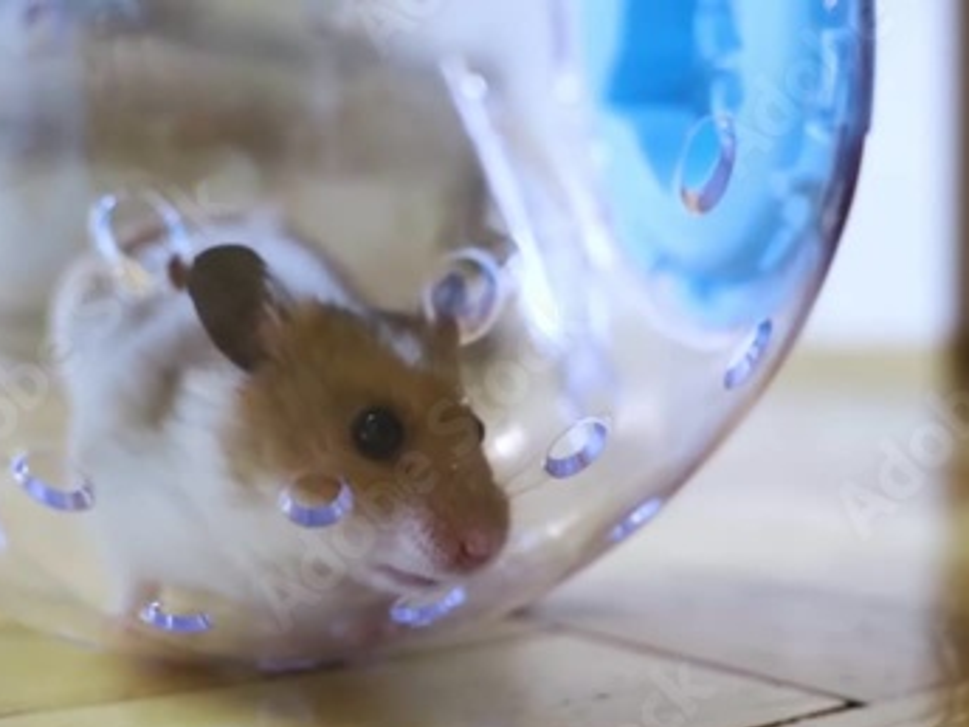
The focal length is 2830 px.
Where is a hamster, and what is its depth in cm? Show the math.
Location: (271, 429)
Endpoints: (57, 345), (508, 525)
Size in the image = √((508 - 57)² + (525 - 345)²) = 486 px
True size ≈ 8.5 cm
Distance = focal length · true size / size in the image = 2830 · 8.5 / 486 = 49.5 cm
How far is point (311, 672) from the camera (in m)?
0.54
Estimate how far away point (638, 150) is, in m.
0.56
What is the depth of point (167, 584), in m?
0.51
